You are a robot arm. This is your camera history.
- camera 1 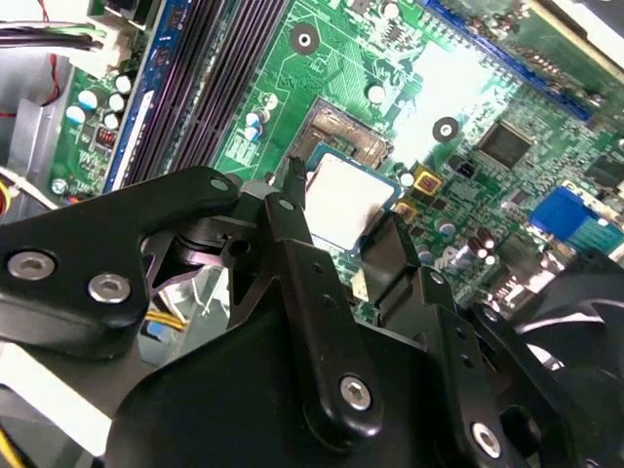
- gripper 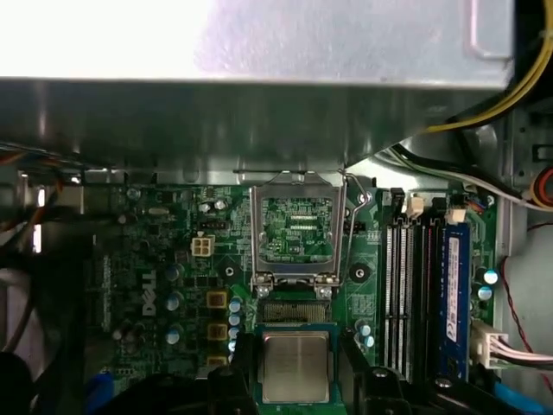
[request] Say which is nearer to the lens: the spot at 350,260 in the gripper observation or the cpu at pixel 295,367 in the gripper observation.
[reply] cpu at pixel 295,367 in the gripper observation
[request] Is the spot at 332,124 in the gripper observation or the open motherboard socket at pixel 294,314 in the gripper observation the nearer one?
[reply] spot at 332,124 in the gripper observation
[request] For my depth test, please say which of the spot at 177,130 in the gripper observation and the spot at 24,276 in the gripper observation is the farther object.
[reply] spot at 24,276 in the gripper observation
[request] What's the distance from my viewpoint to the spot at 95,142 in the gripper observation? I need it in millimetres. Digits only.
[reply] 113
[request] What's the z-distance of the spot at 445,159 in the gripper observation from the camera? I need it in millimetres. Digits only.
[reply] 206
